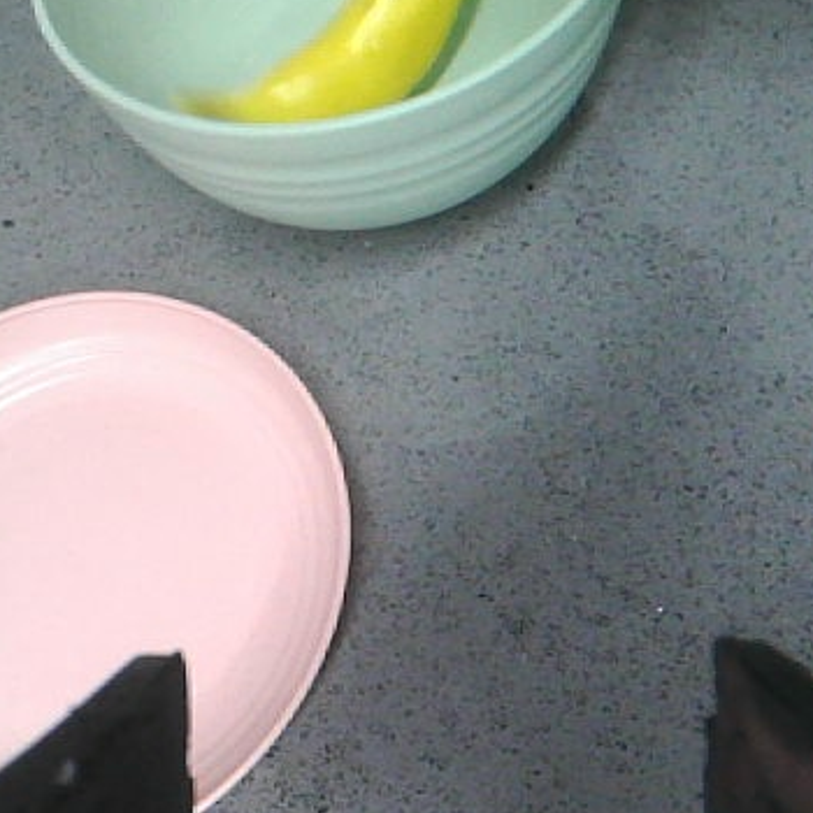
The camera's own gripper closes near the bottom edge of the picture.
Q1. Determine the left-right offset of the pink plate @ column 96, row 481 from the fingertips.
A1. left by 11.7 centimetres

Q2. From the wrist camera, does the banana show up left or right of the gripper?
A2. left

Q3. Under 19 centimetres from my fingertips to the green bowl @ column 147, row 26? (Y/N)
A3. N

Q4. Given the wrist camera frame, should the end effector be moved up or down to point directly at the banana?
A4. up

